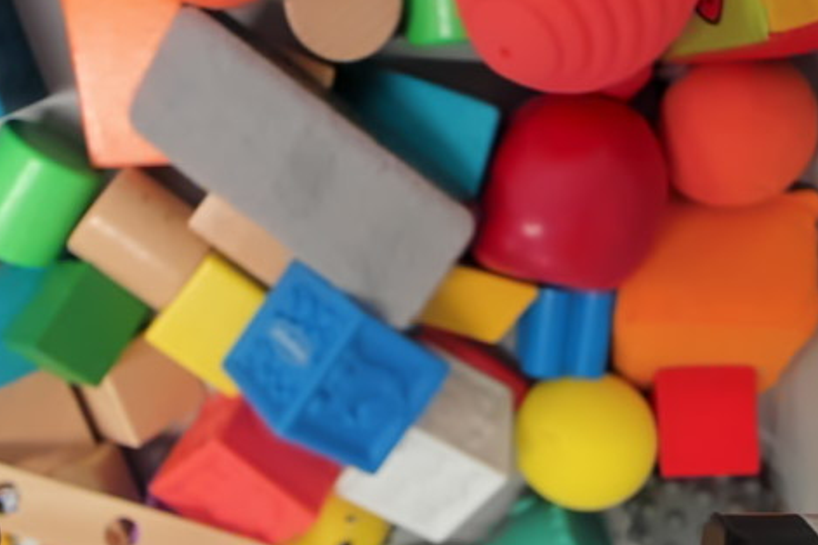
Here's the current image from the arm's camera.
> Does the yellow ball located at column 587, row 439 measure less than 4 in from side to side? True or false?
true
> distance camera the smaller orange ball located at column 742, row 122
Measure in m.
0.324 m
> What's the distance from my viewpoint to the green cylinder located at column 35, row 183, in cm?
33.6 cm
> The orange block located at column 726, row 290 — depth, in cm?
35.4 cm
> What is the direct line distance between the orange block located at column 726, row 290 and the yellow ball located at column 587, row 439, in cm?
8.3 cm
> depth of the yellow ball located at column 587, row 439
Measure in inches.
14.6 in
